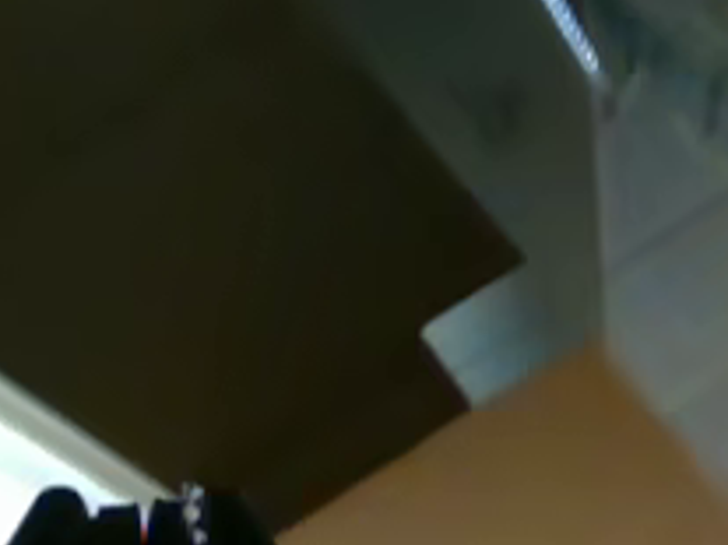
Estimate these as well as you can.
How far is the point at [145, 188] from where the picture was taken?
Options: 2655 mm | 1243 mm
1243 mm
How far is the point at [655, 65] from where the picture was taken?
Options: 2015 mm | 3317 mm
3317 mm
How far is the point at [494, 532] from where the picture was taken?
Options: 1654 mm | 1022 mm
1022 mm
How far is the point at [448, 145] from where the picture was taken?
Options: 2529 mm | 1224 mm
1224 mm
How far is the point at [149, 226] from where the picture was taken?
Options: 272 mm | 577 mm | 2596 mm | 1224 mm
1224 mm
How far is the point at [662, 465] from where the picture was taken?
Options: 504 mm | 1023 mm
1023 mm
